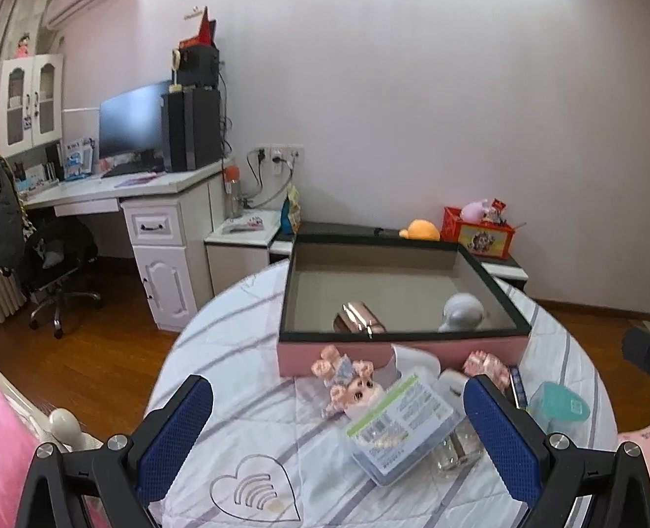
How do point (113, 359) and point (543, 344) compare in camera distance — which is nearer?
point (543, 344)

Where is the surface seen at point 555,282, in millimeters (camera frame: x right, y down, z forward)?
(1494, 89, 1554)

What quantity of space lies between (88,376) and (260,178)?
130.3 cm

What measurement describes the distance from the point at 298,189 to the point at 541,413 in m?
1.45

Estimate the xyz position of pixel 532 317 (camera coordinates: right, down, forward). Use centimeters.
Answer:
(32.2, 7.7, 38.6)

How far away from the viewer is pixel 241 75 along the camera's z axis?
126.2cm

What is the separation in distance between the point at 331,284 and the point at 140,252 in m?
1.07

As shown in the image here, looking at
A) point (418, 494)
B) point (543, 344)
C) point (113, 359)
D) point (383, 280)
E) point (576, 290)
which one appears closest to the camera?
point (418, 494)

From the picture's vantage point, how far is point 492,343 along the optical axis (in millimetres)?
282

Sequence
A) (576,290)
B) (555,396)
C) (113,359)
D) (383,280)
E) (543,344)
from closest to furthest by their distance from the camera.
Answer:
(555,396), (543,344), (383,280), (113,359), (576,290)

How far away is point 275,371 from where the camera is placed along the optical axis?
0.29m

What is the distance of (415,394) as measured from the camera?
0.678 feet

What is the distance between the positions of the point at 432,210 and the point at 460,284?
1.12 m

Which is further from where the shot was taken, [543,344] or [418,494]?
[543,344]

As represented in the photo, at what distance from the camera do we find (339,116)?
4.365ft

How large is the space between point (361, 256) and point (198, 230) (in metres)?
0.95

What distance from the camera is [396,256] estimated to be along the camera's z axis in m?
0.49

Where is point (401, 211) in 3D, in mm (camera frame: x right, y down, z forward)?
(391, -273, 1507)

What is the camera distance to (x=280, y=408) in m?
0.25

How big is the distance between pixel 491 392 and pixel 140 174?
1.55 m

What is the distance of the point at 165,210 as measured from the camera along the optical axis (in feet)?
3.42

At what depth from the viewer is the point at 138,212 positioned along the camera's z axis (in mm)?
1050

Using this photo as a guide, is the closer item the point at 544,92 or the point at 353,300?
the point at 353,300
